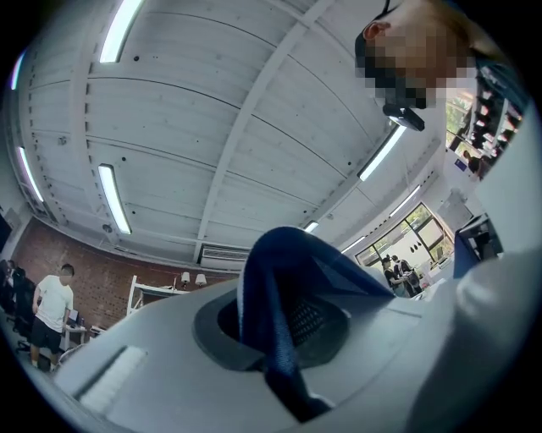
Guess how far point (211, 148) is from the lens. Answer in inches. Approx. 50.6in.
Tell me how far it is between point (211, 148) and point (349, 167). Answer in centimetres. Approx. 205.5cm.
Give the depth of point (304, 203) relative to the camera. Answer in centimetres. Approx. 225.2cm.
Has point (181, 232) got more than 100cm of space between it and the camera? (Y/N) Y.
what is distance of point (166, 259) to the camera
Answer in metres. Approx. 2.427m.
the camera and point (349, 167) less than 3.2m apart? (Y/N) Y.
